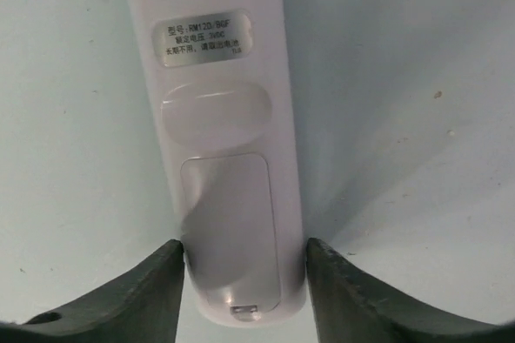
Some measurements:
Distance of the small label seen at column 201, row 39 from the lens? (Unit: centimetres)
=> 10.2 cm.
